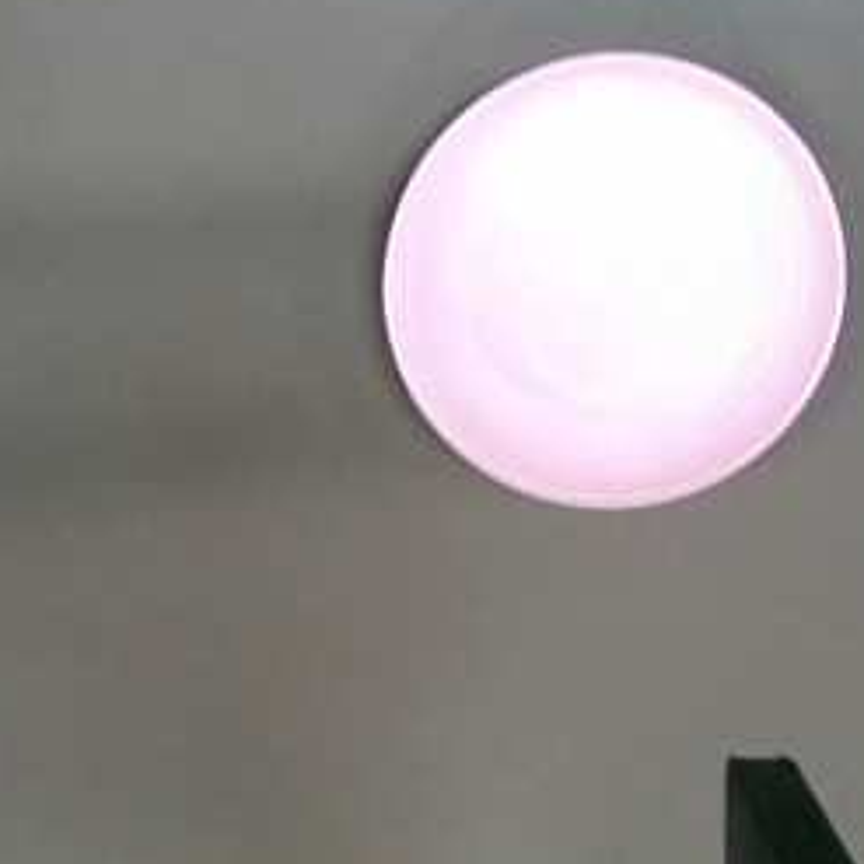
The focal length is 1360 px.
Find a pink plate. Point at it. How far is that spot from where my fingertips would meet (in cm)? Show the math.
Where the fingertips would meet: at (328, 785), depth ≈ 16.4 cm
Pink plate: at (613, 250), depth ≈ 59.6 cm
Forward = object depth − fingertip depth = 59.6 − 16.4 = 43.2 cm
Right of the fingertips ≈ 9.7 cm
Down from the fingertips ≈ -7.8 cm
Straight-line distance = √(forward² + right² + down²) = √(43.2² + 9.7² + (-7.8)²) = 45.0 cm
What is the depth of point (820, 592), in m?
0.636
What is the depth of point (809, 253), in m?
0.588
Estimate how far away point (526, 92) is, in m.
0.567
